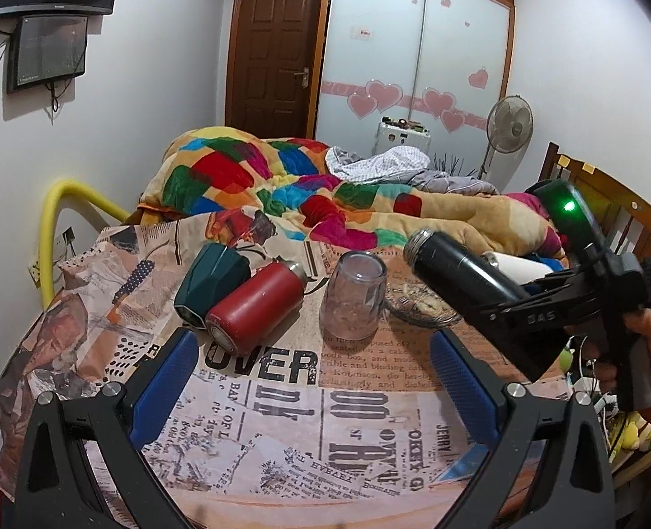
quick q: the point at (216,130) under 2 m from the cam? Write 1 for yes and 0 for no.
1

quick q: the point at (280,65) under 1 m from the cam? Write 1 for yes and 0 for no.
0

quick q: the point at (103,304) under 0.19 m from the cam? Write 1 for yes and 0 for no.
0

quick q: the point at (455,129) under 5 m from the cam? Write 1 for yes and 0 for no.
1

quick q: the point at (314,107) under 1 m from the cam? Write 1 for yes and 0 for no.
0

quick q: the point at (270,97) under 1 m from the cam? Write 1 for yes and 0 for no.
0

